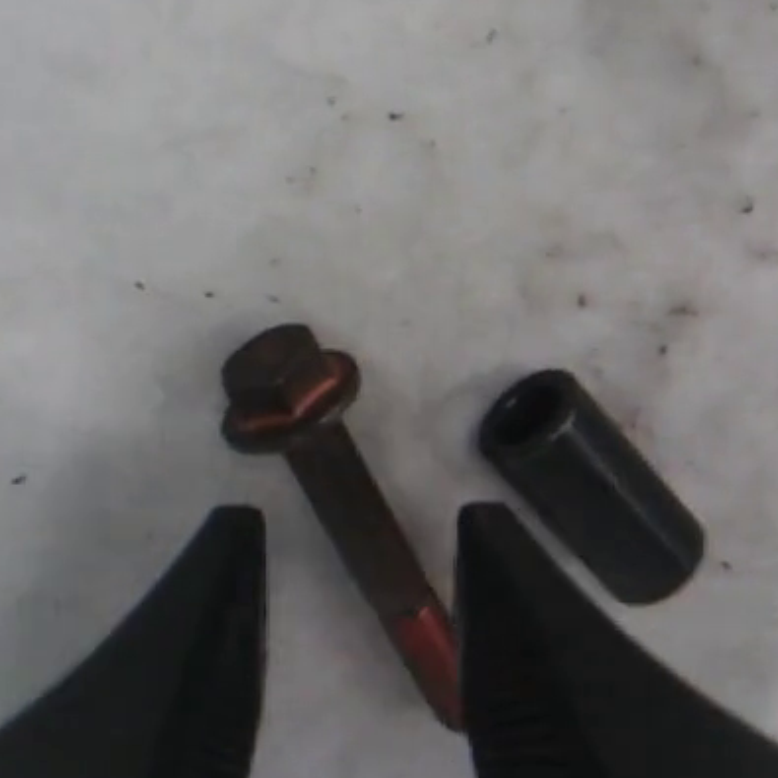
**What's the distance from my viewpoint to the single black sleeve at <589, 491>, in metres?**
0.13 metres.

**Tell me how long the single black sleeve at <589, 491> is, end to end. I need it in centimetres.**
It's 4 centimetres long.

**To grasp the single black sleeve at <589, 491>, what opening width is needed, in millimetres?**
I'd estimate 17 millimetres.

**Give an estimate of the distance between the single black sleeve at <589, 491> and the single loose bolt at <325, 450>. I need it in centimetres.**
Somewhere around 4 centimetres.

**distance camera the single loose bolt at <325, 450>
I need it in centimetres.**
It's 13 centimetres away.

